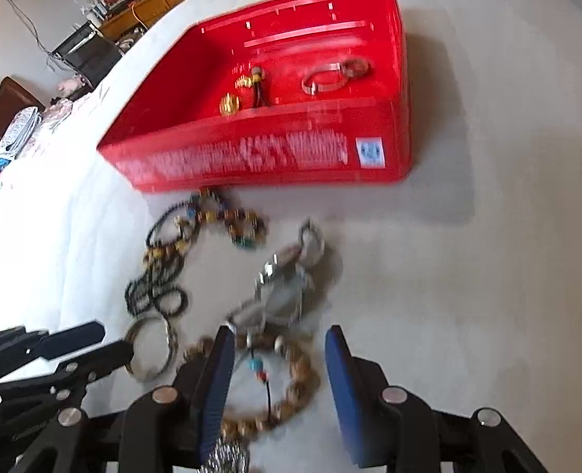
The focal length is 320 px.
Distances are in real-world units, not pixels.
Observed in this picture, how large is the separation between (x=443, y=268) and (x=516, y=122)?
0.471 ft

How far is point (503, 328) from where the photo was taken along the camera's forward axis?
13.7cm

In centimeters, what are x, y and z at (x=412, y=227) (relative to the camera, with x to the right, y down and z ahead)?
(7.2, -0.6, 18.3)

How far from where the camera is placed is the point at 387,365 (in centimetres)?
15.0

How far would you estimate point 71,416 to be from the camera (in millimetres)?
59

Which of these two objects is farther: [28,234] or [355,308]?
[28,234]

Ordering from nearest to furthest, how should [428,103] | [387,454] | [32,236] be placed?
[387,454] → [428,103] → [32,236]

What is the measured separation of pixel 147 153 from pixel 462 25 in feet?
1.20

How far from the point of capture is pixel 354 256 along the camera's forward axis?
0.609 feet

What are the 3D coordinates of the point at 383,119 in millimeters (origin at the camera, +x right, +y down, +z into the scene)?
(49, -62, 156)

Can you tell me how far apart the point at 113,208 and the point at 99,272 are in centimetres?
7.5

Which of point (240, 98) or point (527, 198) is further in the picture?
point (240, 98)

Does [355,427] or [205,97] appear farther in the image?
[205,97]

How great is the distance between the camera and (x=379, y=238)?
0.19 m

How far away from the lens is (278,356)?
0.558ft

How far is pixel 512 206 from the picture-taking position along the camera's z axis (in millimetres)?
166

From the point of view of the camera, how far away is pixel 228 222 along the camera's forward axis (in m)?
0.23

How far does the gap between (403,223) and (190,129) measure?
0.15 m

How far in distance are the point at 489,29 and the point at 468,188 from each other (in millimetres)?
256

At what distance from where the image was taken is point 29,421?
8.7 cm

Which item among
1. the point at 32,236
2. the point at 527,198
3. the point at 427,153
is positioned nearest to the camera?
the point at 527,198

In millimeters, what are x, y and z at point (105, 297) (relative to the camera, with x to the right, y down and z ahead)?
(-160, 50, 240)

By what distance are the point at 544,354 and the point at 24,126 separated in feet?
8.24
